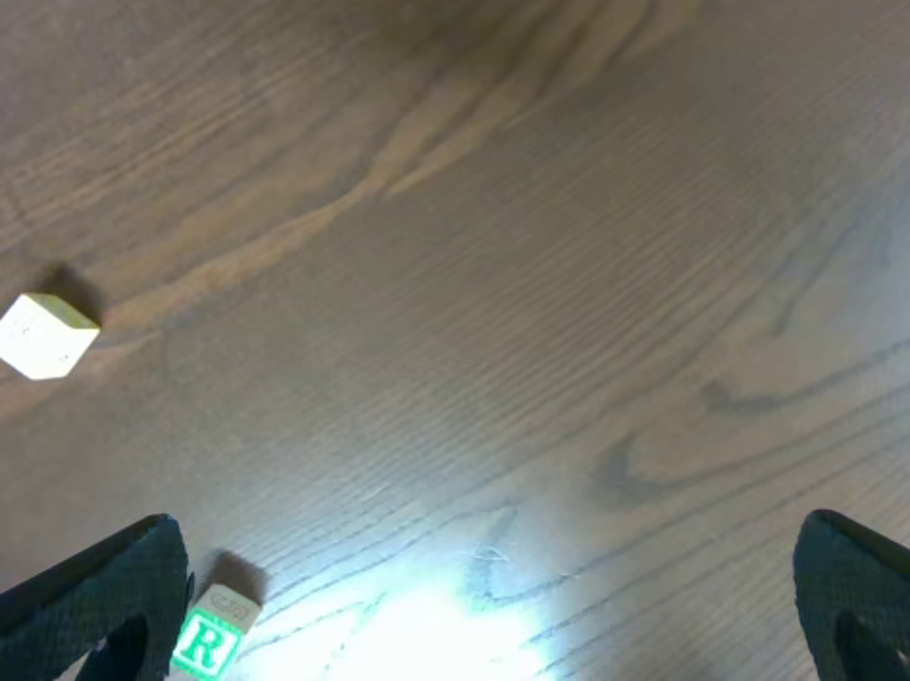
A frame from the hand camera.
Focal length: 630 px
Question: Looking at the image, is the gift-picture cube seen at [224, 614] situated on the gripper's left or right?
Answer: Left.

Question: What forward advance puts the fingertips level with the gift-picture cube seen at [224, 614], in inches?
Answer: Roughly 5.9 in.

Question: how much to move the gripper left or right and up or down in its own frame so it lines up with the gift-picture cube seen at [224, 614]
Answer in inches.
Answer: Left by 5.1 in / down by 7.2 in.

